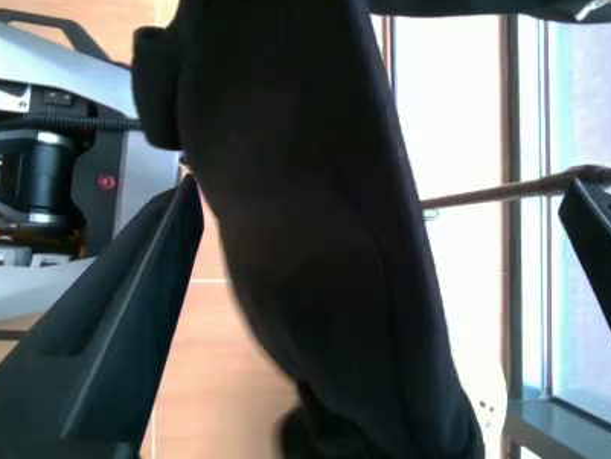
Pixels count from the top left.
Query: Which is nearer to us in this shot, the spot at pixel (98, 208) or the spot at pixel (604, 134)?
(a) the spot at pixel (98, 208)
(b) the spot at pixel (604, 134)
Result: (a)
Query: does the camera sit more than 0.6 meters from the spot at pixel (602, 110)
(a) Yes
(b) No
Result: (a)
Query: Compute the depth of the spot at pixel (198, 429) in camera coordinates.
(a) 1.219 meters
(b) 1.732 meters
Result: (a)
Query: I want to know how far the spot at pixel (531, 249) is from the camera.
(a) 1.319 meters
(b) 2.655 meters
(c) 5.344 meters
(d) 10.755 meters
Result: (a)
